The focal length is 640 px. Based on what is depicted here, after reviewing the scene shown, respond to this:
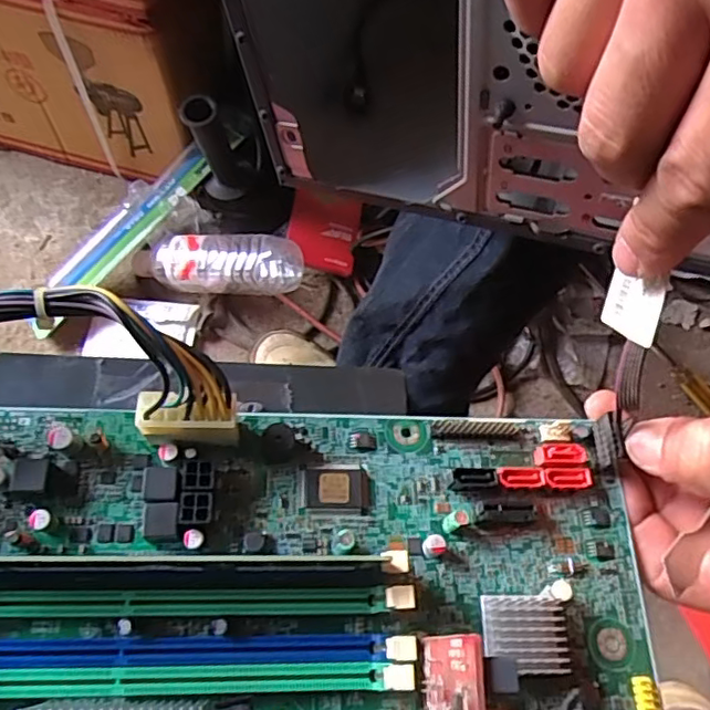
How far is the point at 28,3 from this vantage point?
2.112 feet

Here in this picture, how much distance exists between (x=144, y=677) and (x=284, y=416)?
0.09 m

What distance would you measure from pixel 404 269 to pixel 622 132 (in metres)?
0.36

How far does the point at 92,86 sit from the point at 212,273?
0.26 m

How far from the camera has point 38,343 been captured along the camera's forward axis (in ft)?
2.56

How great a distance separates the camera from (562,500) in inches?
9.17

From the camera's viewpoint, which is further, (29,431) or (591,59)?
(29,431)

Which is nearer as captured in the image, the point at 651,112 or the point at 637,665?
the point at 651,112

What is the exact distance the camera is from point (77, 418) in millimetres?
226

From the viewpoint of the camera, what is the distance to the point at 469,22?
8.43 inches

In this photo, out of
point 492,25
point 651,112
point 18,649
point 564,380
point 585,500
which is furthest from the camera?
point 564,380

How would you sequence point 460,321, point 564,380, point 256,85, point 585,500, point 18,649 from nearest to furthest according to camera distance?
point 18,649, point 585,500, point 256,85, point 460,321, point 564,380

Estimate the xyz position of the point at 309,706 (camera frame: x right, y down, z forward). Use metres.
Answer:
(-0.014, 0.108, 0.197)

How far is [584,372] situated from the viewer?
779mm

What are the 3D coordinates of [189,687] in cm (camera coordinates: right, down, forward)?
(-4.9, 9.9, 19.1)

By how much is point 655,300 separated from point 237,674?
16.8cm

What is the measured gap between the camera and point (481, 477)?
225mm

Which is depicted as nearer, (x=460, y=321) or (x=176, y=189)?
(x=460, y=321)

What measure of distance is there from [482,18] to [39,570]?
0.23 metres

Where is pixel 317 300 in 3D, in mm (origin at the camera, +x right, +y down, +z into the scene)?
(-48, -70, 819)

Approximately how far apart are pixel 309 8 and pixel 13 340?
622mm

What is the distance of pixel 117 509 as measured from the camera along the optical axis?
0.21m

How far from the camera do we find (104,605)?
0.644ft
